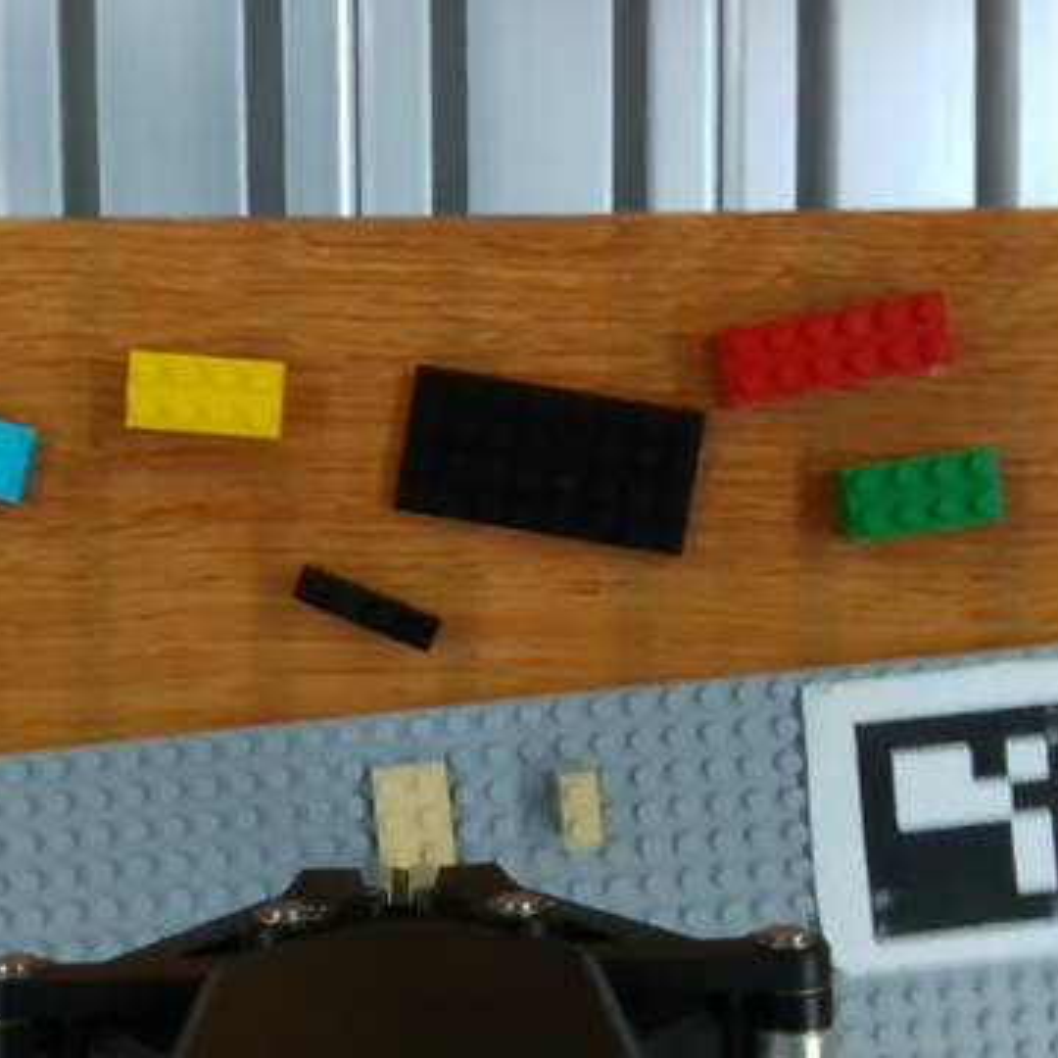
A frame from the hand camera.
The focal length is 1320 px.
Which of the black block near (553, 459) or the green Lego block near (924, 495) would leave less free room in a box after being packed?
the black block
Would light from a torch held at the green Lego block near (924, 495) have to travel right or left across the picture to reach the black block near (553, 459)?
left
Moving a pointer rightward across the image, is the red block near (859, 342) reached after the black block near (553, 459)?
yes
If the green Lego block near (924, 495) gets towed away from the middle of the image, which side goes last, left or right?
left
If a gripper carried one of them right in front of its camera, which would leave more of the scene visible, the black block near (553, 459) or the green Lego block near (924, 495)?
the green Lego block
